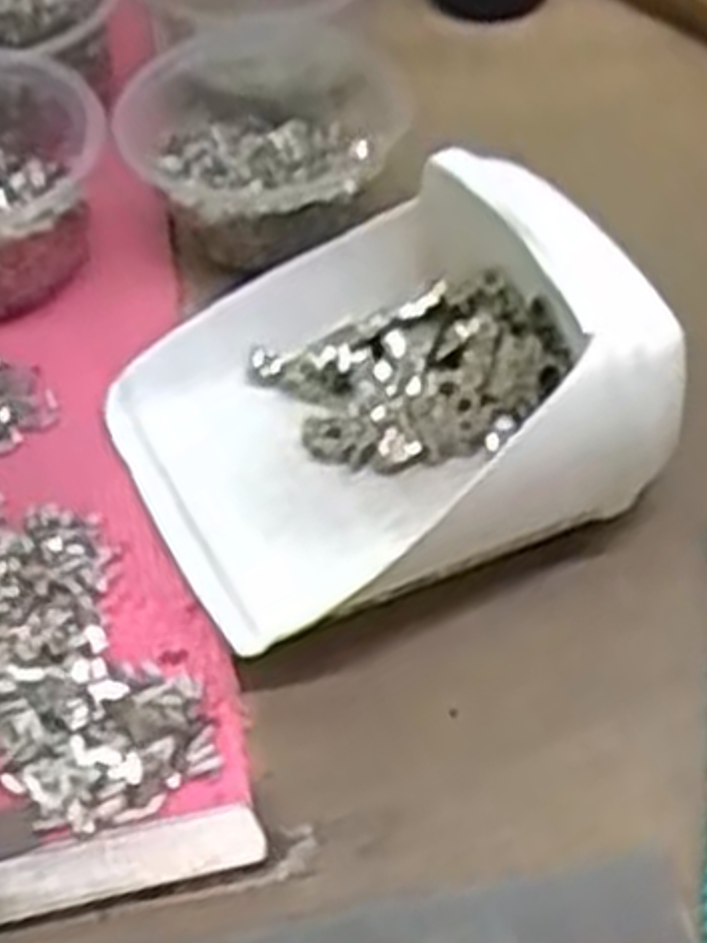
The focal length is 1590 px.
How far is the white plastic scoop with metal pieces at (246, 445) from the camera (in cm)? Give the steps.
Edges: (179, 569), (633, 264)
Physical span ≈ 19.1 cm
Span in the image = √((633 - 179)² + (569 - 264)²) = 547 px
Distance from the camera = focal length · physical span / span in the image = 1590 · 19.1 / 547 = 55.5 cm
